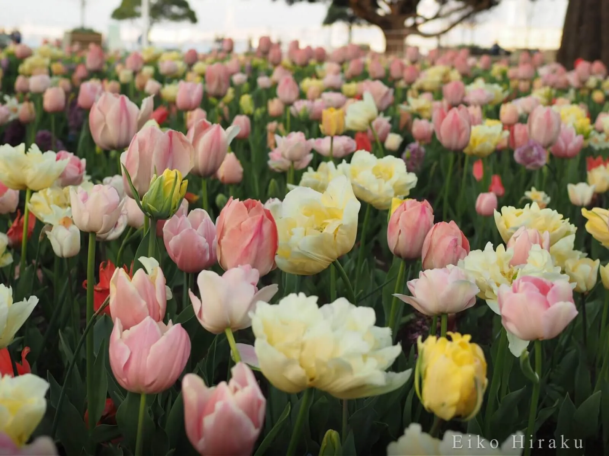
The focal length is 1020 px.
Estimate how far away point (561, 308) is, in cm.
96.9
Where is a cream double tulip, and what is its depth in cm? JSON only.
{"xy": [324, 348], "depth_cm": 87.5}
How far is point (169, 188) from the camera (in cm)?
112.5
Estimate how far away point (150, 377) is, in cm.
91.7
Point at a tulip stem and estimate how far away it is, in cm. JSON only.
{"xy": [89, 320], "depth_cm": 112.6}
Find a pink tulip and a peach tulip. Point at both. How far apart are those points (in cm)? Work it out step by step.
Pink tulip: at (229, 298), depth: about 96.2 cm
Peach tulip: at (441, 291), depth: about 105.2 cm
Gap across the image: about 21.2 cm
Depth gap = 105.2 - 96.2 = 9.0 cm
Straight-line distance = sqrt(gap across the image^2 + depth gap^2) = sqrt(21.2^2 + 9.0^2) = 23.0 cm
